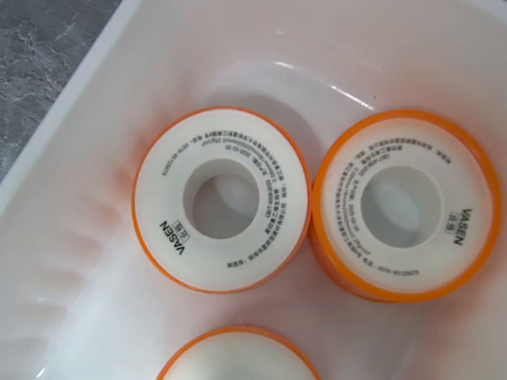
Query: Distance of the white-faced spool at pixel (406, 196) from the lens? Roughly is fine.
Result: 0.16 meters
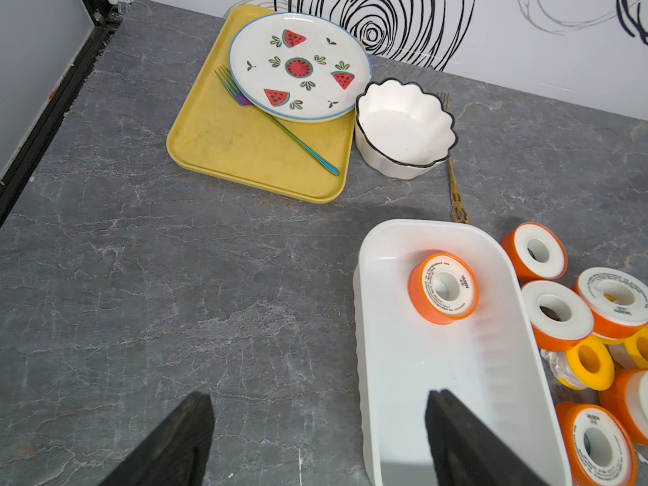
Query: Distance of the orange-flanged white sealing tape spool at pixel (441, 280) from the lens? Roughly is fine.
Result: 0.34 meters
